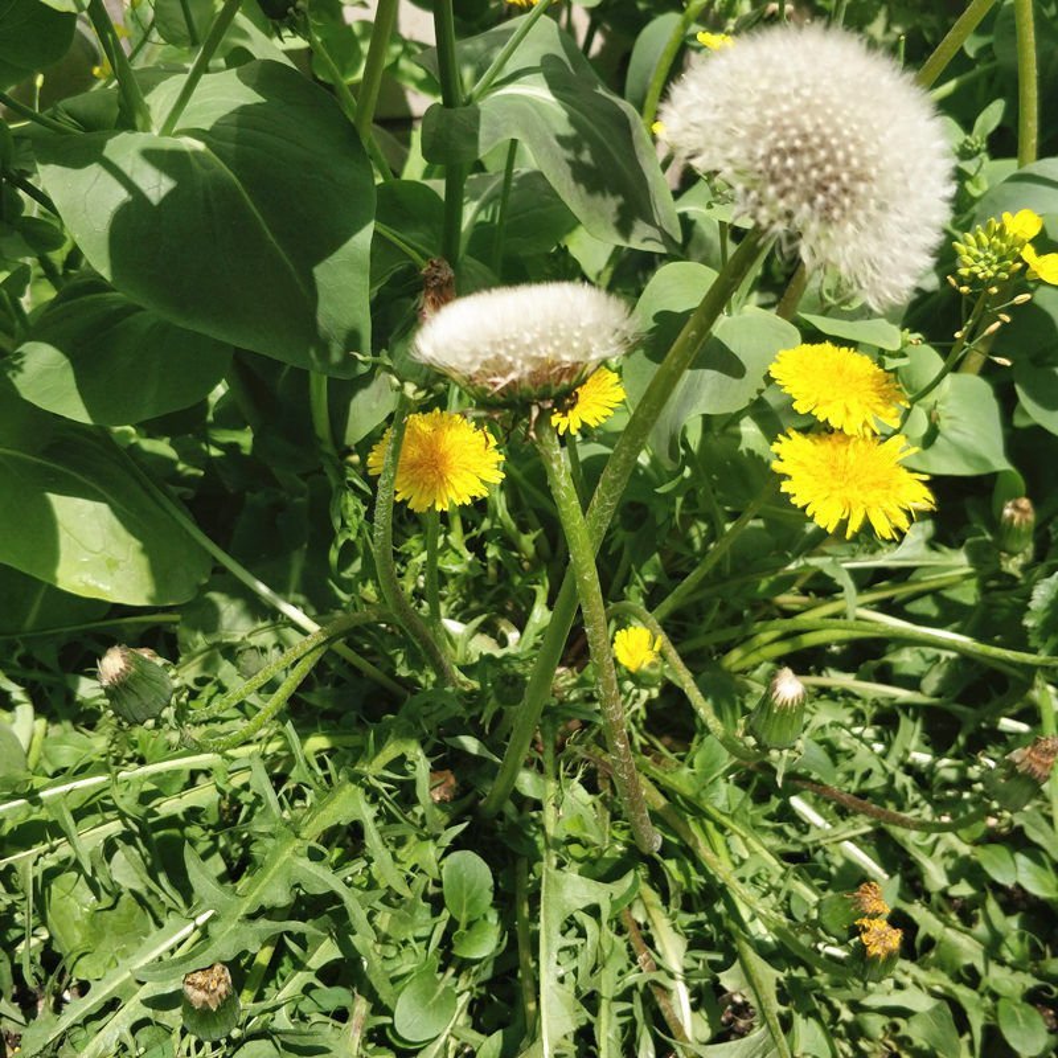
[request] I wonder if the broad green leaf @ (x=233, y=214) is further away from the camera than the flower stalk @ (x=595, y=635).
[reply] yes
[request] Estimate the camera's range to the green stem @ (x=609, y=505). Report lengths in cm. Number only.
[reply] 34.1
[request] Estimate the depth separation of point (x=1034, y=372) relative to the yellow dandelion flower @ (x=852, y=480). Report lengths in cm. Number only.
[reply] 9.8
